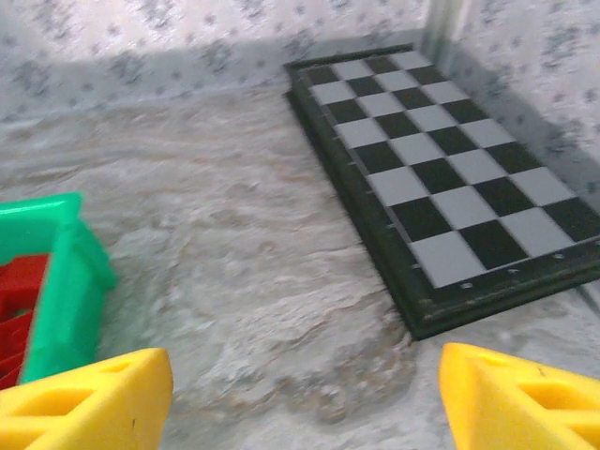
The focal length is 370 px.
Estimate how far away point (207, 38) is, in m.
0.463
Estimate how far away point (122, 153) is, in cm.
41.5
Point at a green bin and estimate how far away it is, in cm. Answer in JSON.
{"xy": [70, 281], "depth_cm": 24.1}
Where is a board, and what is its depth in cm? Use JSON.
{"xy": [450, 178], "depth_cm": 32.6}
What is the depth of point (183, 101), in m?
0.480
